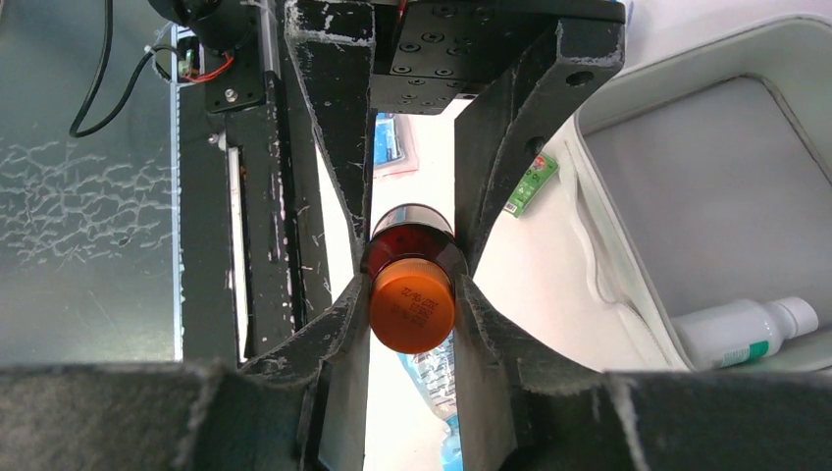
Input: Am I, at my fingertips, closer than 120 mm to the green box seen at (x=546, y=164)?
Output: No.
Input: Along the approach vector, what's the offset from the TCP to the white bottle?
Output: 58 mm.
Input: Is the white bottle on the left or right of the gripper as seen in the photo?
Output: Right.
